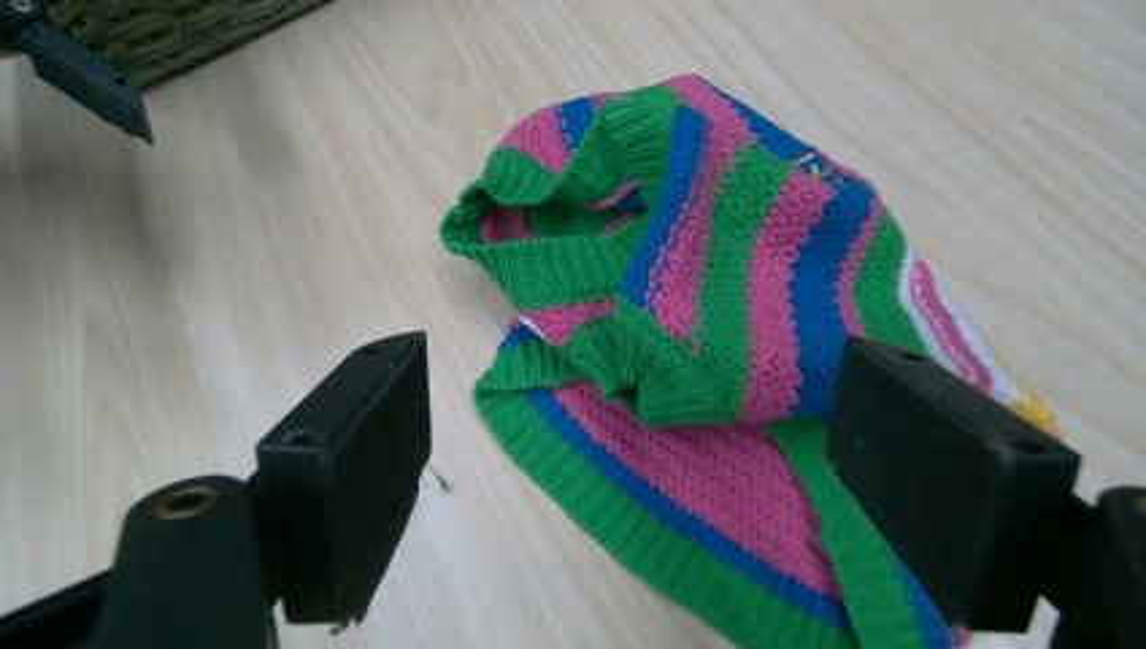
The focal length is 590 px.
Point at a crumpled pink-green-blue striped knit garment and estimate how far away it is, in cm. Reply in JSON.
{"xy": [731, 325], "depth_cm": 15.7}
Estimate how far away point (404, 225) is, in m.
0.239
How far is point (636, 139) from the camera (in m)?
0.176
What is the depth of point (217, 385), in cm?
22.4
